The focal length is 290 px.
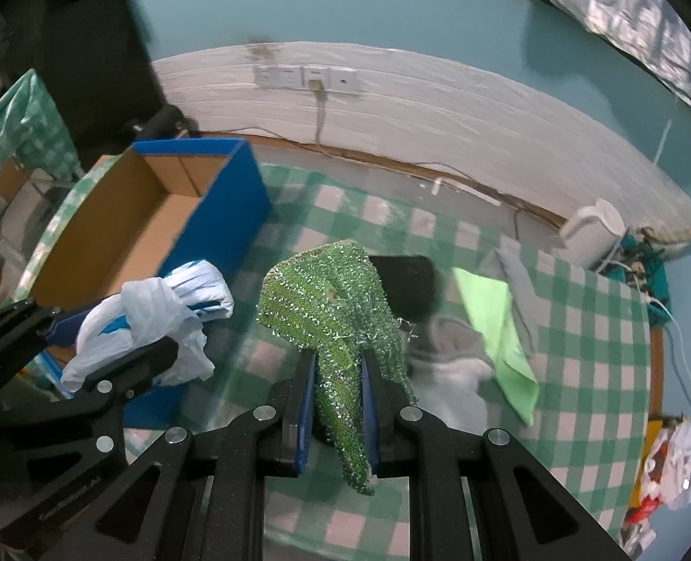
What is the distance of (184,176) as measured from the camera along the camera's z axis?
0.35 metres

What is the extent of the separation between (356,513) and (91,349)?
0.25m

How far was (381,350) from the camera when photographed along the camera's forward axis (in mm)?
128

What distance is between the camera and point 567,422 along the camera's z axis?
0.24 meters

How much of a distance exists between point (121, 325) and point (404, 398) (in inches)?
5.11

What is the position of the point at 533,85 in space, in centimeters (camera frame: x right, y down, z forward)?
(46.5, -48.2, 47.9)

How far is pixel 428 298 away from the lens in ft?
0.91

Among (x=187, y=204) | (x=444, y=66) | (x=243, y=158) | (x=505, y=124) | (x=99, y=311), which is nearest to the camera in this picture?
(x=99, y=311)

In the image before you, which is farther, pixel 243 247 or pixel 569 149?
pixel 569 149

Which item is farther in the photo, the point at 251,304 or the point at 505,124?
the point at 505,124

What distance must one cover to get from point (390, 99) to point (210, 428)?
2.759 ft

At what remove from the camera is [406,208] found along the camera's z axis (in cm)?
34.4

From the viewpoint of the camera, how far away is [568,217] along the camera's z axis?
76.3cm

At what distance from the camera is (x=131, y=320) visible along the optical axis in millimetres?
110

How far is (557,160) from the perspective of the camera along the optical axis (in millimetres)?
623

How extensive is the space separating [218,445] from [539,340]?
357 mm

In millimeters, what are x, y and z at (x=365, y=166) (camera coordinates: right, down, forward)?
(70, -381, 918)
